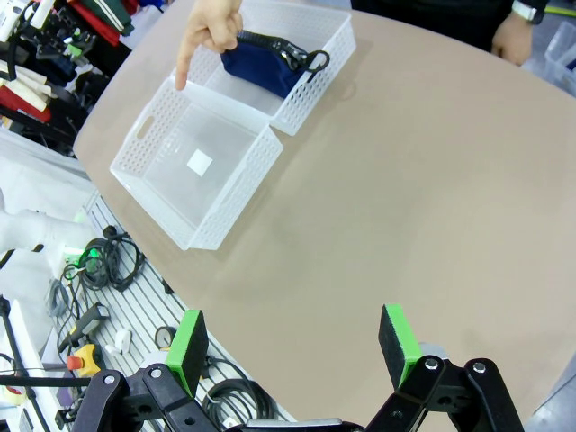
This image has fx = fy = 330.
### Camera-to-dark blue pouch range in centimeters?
About 45.7 cm.

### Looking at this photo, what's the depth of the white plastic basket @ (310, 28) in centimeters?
About 50.4 cm.

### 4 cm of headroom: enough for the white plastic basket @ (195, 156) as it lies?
No.

